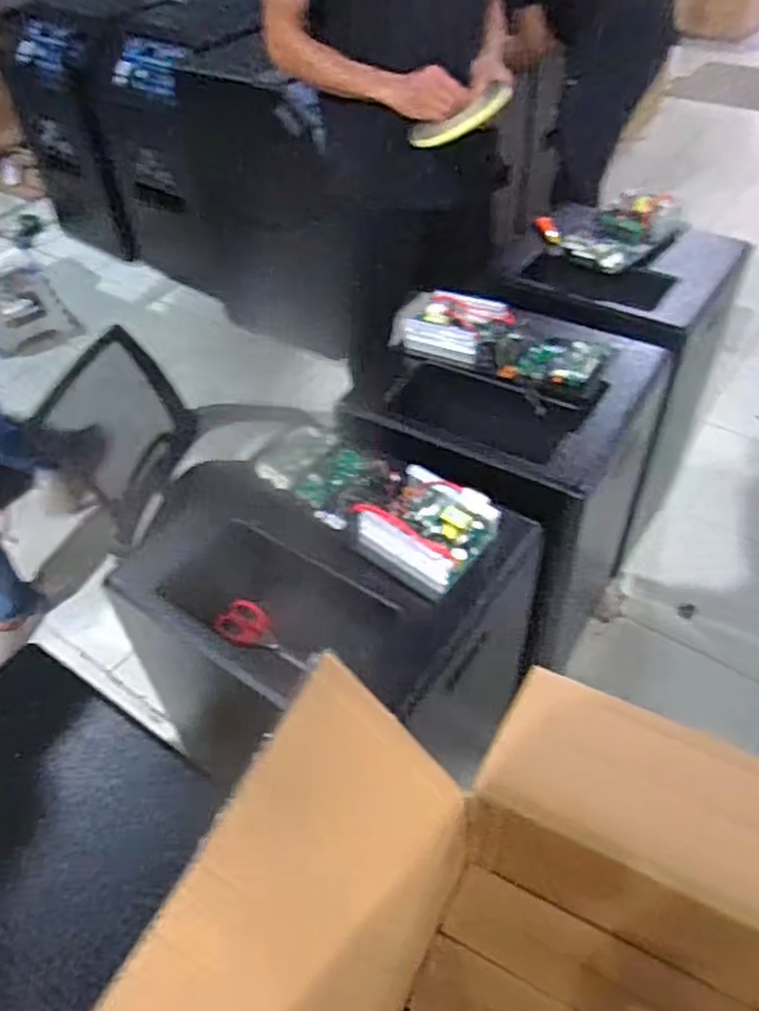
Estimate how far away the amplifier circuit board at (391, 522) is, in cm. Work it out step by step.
Opposite edges: (286, 433), (475, 562)
Actual span ~ 29.9 cm
Span in pixels = sqrt((475 - 286)**2 + (562 - 433)**2) = 229 px
Focal length ~ 710 px
Distance from the camera = focal length * actual span / span in pixels = 710 * 29.9 / 229 = 92.7 cm
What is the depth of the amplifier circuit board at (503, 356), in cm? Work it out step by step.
Opposite edges: (404, 311), (602, 380)
Actual span ~ 34.1 cm
Span in pixels = sqrt((602 - 404)**2 + (380 - 311)**2) = 210 px
Distance from the camera = focal length * actual span / span in pixels = 710 * 34.1 / 210 = 115.3 cm
